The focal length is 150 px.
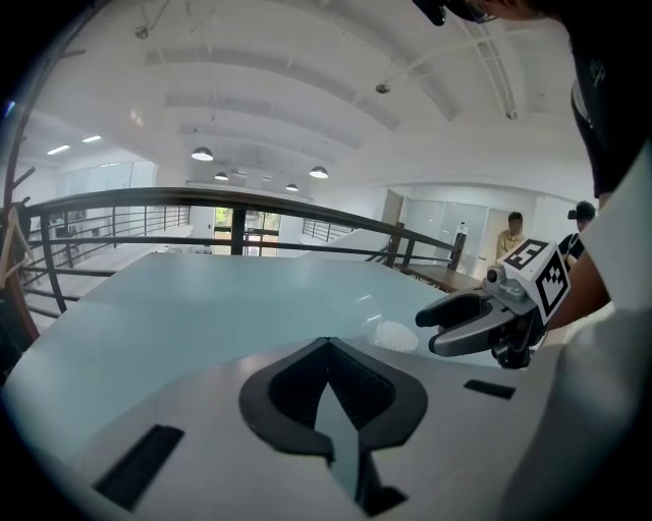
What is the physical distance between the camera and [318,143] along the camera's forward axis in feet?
13.293

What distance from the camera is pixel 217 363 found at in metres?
0.159

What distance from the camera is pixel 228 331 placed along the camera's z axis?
0.733 ft

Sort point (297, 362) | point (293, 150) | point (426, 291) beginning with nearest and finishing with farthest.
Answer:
point (297, 362) < point (426, 291) < point (293, 150)

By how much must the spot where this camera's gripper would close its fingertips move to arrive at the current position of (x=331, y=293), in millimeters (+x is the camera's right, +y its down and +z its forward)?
(7, 41, 337)

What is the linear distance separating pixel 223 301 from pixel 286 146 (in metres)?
5.525

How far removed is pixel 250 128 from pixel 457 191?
591.5cm

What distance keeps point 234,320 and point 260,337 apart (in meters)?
0.067

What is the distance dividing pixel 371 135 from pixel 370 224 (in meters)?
4.070

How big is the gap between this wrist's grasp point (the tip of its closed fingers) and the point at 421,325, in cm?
16.3

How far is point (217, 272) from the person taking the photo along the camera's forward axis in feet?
1.416

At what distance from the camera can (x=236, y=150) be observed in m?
4.083

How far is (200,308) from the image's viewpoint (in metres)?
0.253

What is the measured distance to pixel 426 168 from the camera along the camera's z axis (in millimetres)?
2759

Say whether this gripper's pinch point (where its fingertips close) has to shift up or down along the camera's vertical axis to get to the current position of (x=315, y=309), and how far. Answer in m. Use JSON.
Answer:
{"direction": "down", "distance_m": 0.058}

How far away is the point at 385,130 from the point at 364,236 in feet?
10.095

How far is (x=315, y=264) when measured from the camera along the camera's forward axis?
739mm

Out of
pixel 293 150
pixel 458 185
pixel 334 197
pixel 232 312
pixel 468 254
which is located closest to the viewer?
pixel 232 312

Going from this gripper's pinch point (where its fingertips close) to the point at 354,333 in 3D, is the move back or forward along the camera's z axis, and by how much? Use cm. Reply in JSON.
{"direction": "forward", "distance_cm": 17.4}

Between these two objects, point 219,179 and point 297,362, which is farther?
point 219,179

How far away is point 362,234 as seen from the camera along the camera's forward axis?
2776 millimetres

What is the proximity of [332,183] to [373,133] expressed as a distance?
89.41 inches

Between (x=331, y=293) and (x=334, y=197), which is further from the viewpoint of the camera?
(x=334, y=197)

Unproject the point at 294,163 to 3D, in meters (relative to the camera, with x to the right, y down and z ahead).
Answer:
(-1.163, -3.645, 5.072)

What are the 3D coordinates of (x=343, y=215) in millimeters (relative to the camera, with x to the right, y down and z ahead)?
(112, -300, 964)

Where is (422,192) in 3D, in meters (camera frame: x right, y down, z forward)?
(2.847, -2.054, 3.933)
